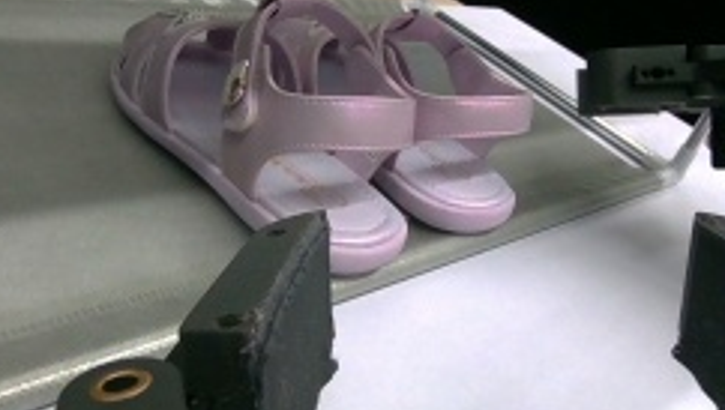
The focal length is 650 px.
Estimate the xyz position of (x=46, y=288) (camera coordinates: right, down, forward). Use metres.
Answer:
(-0.091, 0.025, 0.202)

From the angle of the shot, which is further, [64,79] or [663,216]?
[663,216]

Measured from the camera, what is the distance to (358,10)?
0.492 metres

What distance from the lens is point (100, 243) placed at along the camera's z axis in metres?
0.223

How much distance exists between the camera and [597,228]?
32.8 centimetres

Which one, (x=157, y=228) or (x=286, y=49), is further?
(x=286, y=49)

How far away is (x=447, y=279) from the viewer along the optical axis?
0.855 feet

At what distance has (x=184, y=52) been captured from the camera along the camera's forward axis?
0.288m

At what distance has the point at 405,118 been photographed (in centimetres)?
22.0

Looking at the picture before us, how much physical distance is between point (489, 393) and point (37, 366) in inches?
5.23

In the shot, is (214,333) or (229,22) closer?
(214,333)

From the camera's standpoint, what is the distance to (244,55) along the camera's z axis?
0.229 meters

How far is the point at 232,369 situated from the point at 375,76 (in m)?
0.193

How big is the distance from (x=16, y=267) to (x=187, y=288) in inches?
1.88

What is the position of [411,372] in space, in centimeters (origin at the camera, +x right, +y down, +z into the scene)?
(1.7, 5.6, 21.5)

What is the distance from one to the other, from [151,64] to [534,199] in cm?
18.7

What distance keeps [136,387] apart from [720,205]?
1.362 ft

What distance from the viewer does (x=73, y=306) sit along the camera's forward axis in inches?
7.88

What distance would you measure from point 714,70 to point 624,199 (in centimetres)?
13.2

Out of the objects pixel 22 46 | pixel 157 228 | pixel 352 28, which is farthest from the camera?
pixel 22 46

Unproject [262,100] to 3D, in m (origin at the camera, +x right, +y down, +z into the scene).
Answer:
(-0.032, -0.034, 0.218)

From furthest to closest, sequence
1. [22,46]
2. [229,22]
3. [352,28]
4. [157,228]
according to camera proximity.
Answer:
[22,46]
[229,22]
[352,28]
[157,228]

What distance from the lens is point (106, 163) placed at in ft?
0.850
